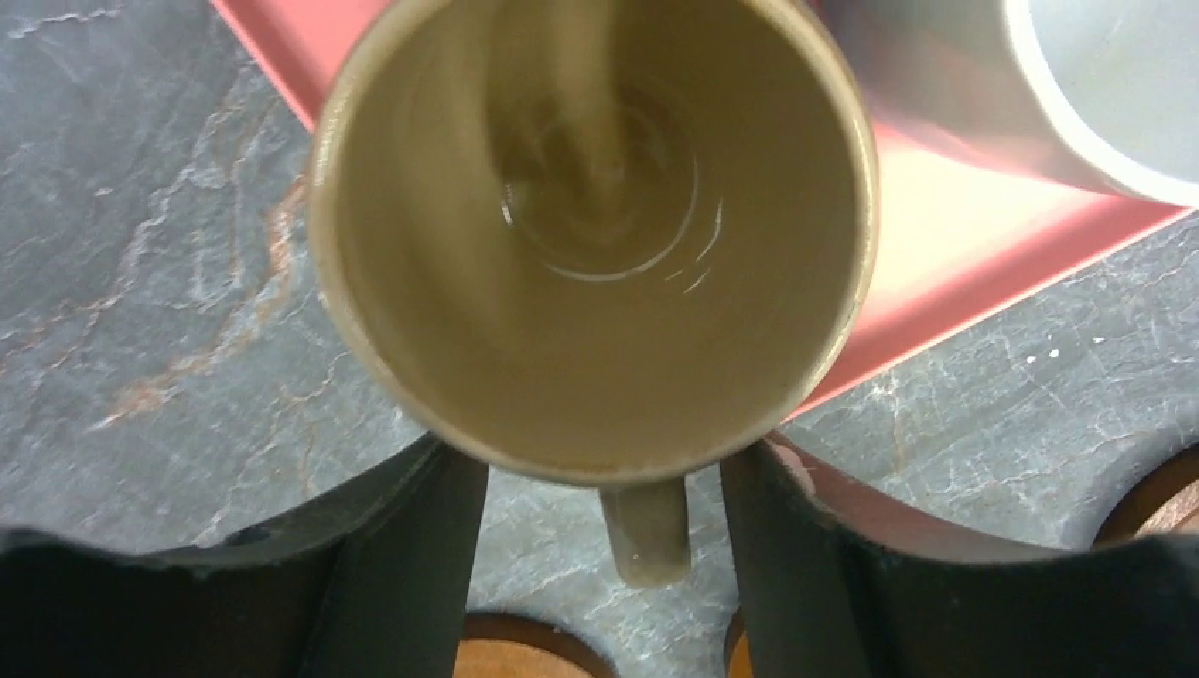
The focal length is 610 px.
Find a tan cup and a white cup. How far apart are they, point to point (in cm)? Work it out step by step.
Tan cup: at (594, 240), depth ≈ 15.7 cm
White cup: at (1119, 85), depth ≈ 14.8 cm
Gap across the image ≈ 13.4 cm
Depth gap = 15.7 − 14.8 = 0.9 cm
Straight-line distance = √(gap across the image² + depth gap²) = √(13.4² + 0.9²) = 13.4 cm
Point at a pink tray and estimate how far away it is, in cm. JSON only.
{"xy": [962, 267], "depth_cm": 18.1}
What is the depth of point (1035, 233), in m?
0.177
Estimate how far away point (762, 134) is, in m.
0.109
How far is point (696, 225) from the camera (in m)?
0.149
